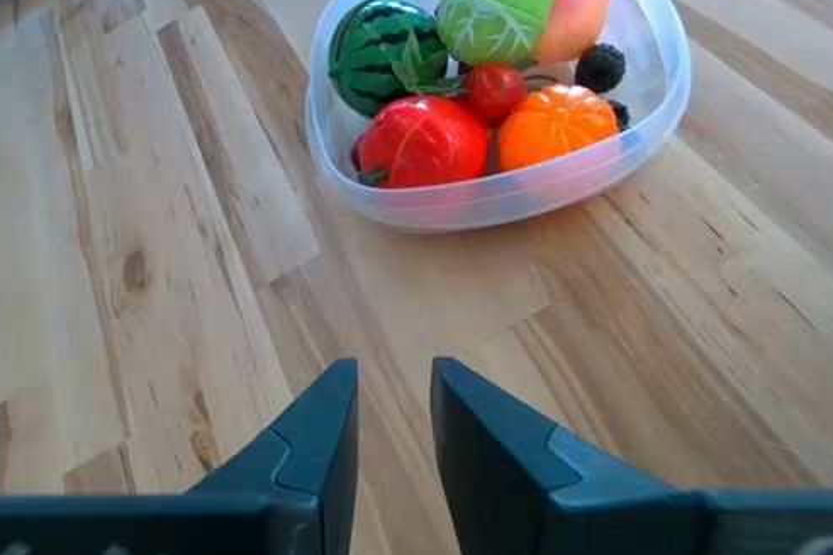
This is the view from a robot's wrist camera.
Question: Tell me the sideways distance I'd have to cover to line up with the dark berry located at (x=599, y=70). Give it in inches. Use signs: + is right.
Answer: +4.6

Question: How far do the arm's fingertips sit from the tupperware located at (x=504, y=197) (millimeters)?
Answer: 165

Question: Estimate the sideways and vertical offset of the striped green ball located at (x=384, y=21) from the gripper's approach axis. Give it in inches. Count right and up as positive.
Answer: [+0.3, +3.4]

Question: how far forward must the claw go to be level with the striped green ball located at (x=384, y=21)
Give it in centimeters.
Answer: 21.6

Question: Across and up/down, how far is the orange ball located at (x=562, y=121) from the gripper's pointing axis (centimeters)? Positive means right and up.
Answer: [+8.9, +3.9]

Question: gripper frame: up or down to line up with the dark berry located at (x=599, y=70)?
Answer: up

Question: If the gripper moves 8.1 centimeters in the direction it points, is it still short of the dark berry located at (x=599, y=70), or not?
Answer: yes

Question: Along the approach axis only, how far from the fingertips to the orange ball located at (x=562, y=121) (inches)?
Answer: 6.7

